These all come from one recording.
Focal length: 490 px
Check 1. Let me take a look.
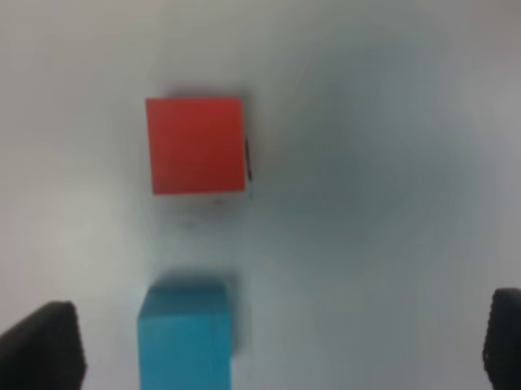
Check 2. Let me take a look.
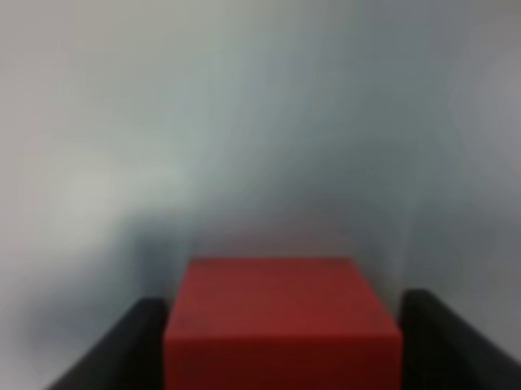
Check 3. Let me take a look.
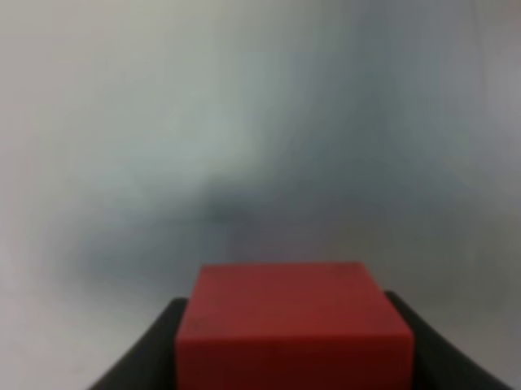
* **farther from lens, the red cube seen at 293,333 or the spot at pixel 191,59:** the spot at pixel 191,59
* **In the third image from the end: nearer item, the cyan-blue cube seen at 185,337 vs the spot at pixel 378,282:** the cyan-blue cube seen at 185,337
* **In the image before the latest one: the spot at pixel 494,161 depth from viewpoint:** 11.9 centimetres
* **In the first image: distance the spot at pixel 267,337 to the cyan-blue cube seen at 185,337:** 5.9 centimetres
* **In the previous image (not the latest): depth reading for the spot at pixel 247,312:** 9.8 centimetres
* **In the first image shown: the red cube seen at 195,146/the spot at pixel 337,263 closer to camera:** the red cube seen at 195,146
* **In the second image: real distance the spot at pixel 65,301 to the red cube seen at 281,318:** 5.5 centimetres
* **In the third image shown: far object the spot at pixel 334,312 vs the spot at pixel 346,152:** the spot at pixel 346,152
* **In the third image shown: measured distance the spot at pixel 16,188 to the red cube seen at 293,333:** 9.9 centimetres
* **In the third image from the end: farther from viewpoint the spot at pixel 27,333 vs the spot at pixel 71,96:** the spot at pixel 71,96
